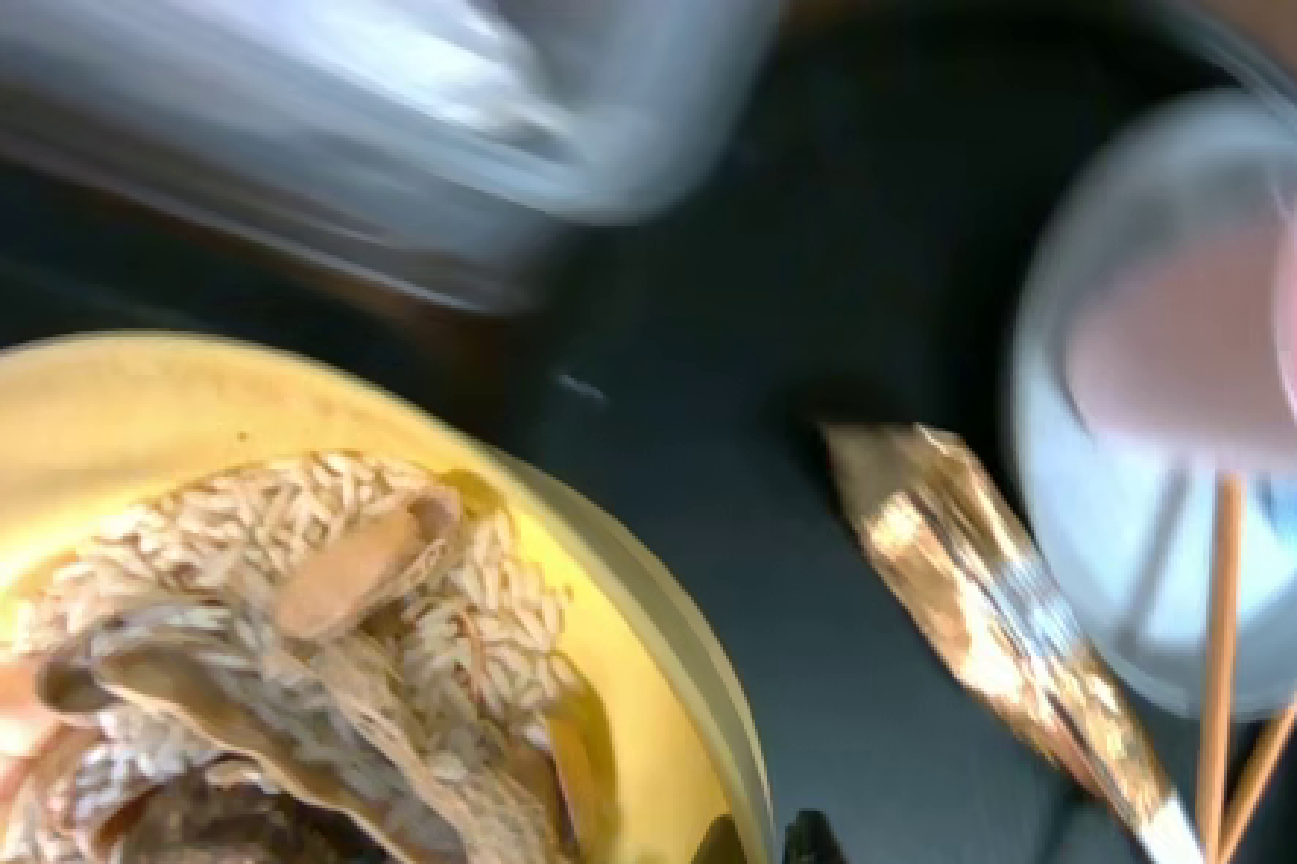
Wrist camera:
Input: I'd like to know the width of the gold foil wrapper.
A) 6 centimeters B) 4 centimeters C) 2 centimeters
Output: B) 4 centimeters
Input: When you look at this photo, can you tell me which of the two, the gold foil wrapper or the pink cup, is positioned farther away from the camera that took it?
A) the pink cup B) the gold foil wrapper
Output: B) the gold foil wrapper
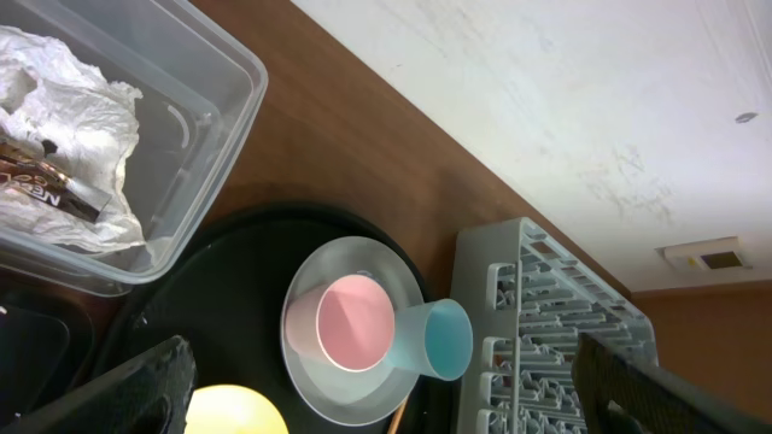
Input: I'd like to know the width of the pink cup.
A) 6 centimeters B) 10 centimeters
Output: B) 10 centimeters
